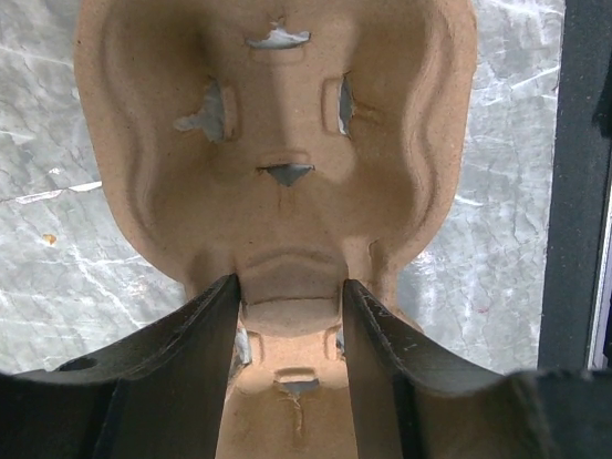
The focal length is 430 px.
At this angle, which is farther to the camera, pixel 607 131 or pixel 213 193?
pixel 607 131

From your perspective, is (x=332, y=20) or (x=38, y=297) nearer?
(x=332, y=20)

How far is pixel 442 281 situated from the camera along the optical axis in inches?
7.71

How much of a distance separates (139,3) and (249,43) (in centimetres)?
4.0

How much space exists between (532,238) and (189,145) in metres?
0.149

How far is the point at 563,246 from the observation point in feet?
0.641

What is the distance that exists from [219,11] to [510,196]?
13.3 centimetres

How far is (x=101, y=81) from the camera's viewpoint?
0.111m

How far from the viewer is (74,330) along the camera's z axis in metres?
0.196

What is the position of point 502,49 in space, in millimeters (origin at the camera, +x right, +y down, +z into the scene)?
(71, -65, 155)

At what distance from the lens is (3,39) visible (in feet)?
0.476

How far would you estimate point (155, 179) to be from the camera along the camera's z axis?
0.128 m

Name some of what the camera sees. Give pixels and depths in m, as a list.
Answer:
- cup carrier (276, 102): 0.152 m

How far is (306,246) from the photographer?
0.456ft

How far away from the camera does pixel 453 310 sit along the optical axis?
0.667 feet

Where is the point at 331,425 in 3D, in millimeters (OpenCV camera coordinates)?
(12, 89, 195)

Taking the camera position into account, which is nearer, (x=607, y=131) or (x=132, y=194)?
(x=132, y=194)

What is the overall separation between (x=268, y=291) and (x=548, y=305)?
0.486 feet
